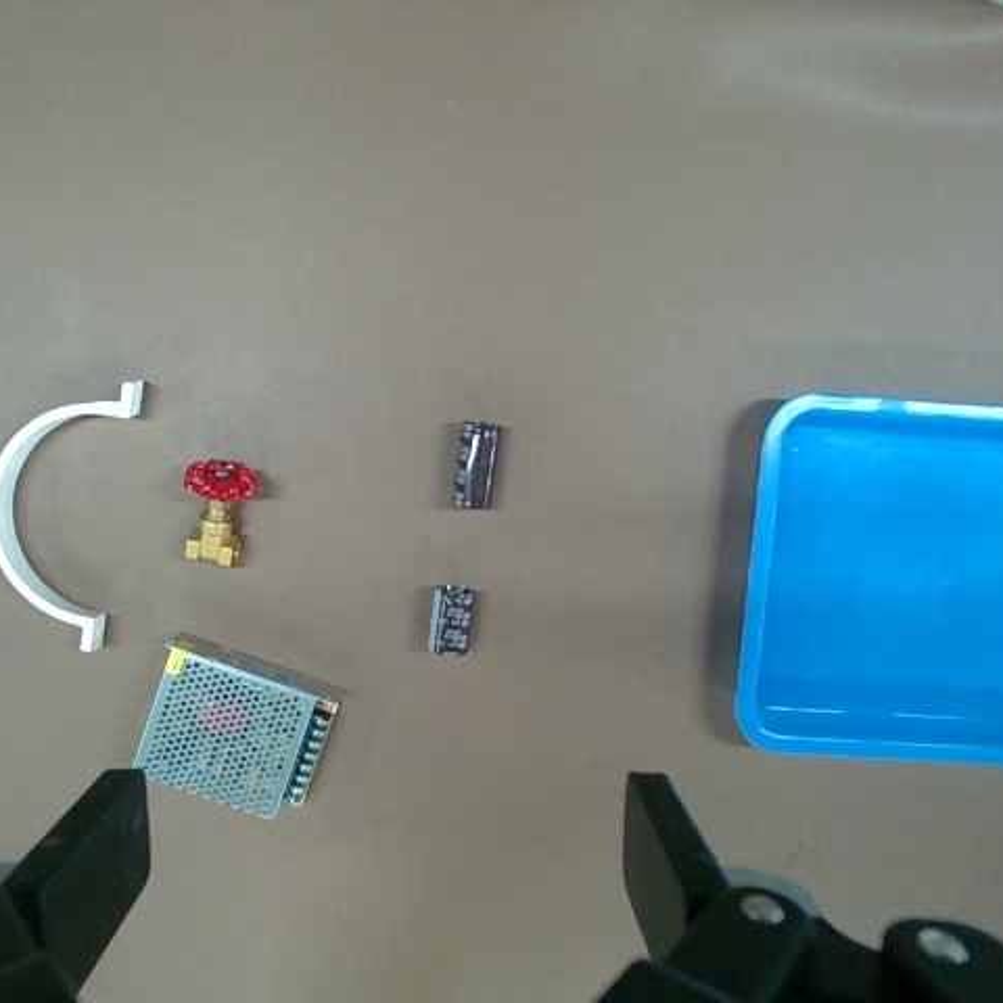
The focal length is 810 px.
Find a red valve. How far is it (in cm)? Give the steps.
Pixel: (214, 479)
Edge pixels: (182, 480), (255, 480)
Size in pixels = 255 - 182 = 73 px
Real size ≈ 5.0 cm
Distance = focal length × real size / size in pixels = 810 × 5.0 / 73 = 55.5 cm
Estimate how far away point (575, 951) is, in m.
0.64
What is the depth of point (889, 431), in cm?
60.2
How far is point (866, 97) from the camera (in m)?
0.58
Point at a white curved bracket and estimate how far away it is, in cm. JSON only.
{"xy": [1, 521], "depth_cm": 58.6}
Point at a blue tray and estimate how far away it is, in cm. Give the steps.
Pixel: (924, 586)
Edge pixels: (916, 757), (936, 404)
Size in pixels = √((936 - 916)² + (757 - 404)²) = 354 px
Real size ≈ 26.0 cm
Distance = focal length × real size / size in pixels = 810 × 26.0 / 354 = 59.5 cm
